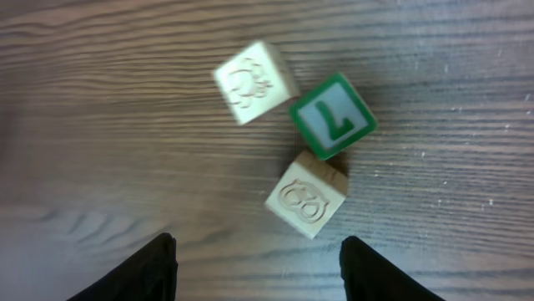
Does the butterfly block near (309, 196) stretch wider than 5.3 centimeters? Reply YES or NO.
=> NO
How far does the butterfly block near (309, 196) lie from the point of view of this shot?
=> approximately 13.0 centimeters
